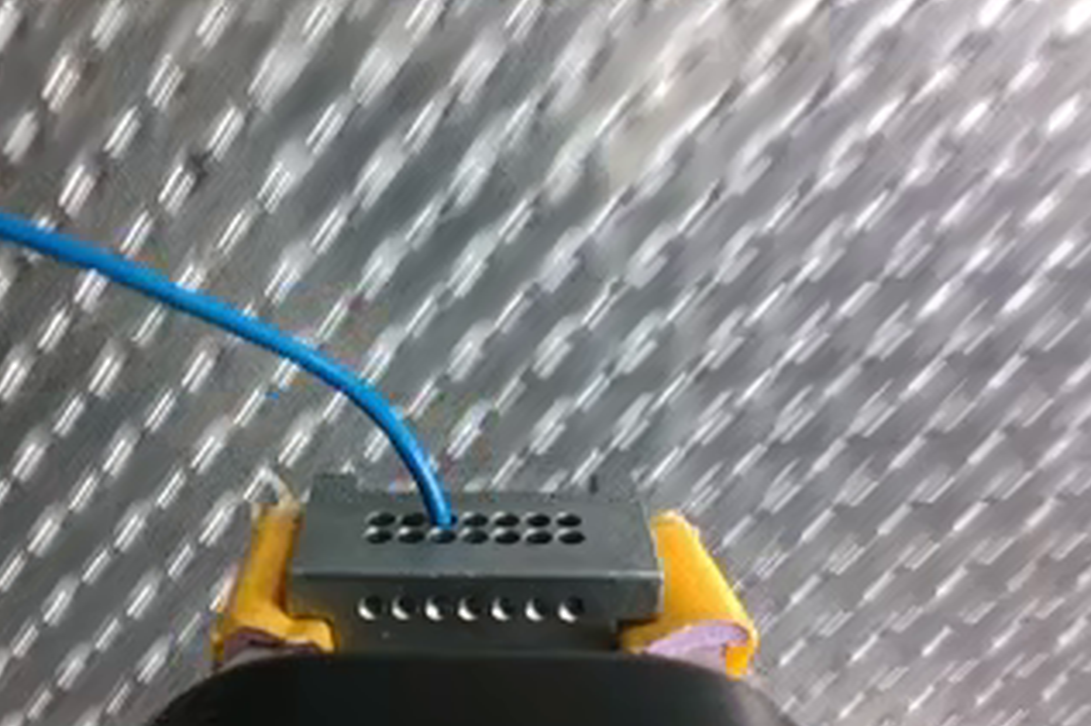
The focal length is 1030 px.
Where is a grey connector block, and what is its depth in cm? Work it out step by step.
Location: (521, 579)
Edges: (290, 562), (655, 562)
Apparent size = 655 - 290 = 365 px
True size ≈ 4.5 cm
Distance from the camera = focal length · true size / apparent size = 1030 · 4.5 / 365 = 12.7 cm
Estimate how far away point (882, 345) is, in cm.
24.5
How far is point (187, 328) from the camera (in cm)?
22.9
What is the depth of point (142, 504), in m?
0.247
